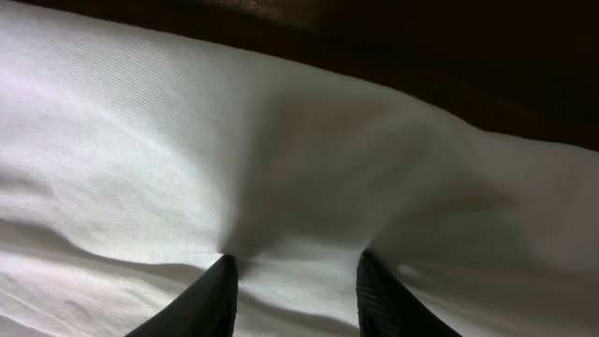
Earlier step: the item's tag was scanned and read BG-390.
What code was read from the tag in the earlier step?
BG-390
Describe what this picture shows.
A wrinkled white cloth lies on a dark surface, with two dark gripper fingers reaching in from the bottom edge.
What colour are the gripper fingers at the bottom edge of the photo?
Black
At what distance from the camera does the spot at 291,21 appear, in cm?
7.0 cm.
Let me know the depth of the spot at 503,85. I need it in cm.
7.1 cm.
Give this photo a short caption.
Gripper over a white cloth
